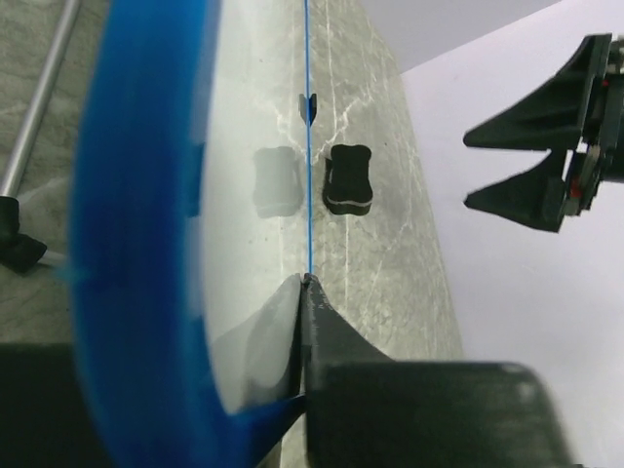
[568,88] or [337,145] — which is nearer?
[568,88]

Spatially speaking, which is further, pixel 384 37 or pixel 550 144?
pixel 384 37

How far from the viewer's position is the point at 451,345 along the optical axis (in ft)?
2.067

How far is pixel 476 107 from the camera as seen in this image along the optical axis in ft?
2.484

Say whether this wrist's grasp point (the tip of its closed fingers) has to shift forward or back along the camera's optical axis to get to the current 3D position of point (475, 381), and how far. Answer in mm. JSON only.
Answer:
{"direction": "back", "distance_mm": 116}

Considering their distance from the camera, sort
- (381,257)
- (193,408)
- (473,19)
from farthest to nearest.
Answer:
(473,19), (381,257), (193,408)

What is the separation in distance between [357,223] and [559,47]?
0.601m

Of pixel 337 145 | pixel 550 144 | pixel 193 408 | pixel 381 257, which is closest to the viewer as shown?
pixel 193 408

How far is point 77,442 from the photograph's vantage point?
0.030m

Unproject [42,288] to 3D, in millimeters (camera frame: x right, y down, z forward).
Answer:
(-93, 18, 131)

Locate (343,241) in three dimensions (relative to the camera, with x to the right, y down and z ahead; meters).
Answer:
(0.031, 0.005, 0.355)

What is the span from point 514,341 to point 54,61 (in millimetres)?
765

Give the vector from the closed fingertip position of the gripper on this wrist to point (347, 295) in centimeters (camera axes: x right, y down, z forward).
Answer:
(3.8, 3.4, 18.6)

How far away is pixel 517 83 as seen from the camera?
0.722m

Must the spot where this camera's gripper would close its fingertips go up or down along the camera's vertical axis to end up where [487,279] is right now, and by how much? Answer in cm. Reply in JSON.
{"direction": "down", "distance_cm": 6.4}

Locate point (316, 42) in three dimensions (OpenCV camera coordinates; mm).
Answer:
(6, -212, 415)

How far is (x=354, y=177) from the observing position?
347mm

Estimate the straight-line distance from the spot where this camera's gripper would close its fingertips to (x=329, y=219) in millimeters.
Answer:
194

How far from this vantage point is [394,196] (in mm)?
541

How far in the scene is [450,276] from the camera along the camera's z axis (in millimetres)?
756

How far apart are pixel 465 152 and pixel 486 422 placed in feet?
2.654

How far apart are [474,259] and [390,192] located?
314 mm

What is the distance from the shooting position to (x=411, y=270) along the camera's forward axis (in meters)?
0.526

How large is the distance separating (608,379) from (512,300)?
18.3 centimetres

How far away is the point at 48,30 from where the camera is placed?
15.3 centimetres

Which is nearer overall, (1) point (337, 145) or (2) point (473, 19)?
(1) point (337, 145)

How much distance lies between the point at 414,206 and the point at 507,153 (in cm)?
24.3
